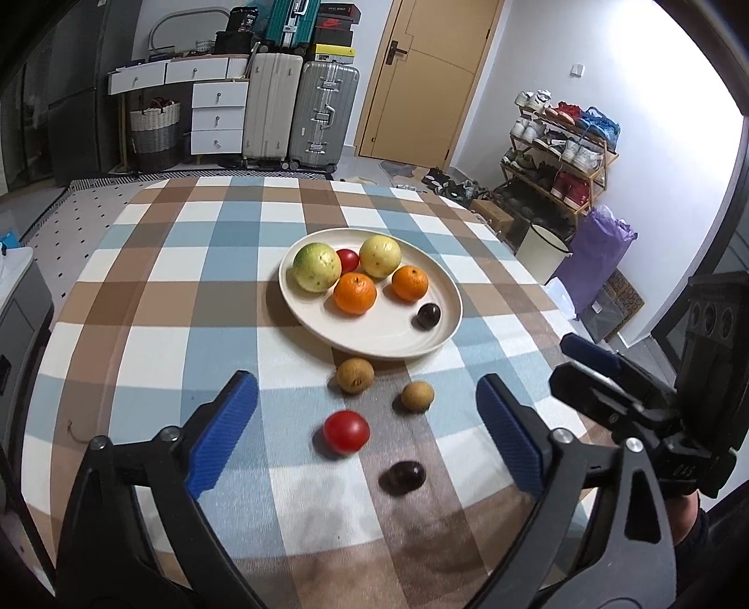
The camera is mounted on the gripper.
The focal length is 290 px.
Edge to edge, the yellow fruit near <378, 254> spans five centimetres.
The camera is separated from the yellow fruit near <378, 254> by thirty-one centimetres.
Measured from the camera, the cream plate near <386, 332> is twenty-eight centimetres away.
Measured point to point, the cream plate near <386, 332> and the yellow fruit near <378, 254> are nine centimetres apart.
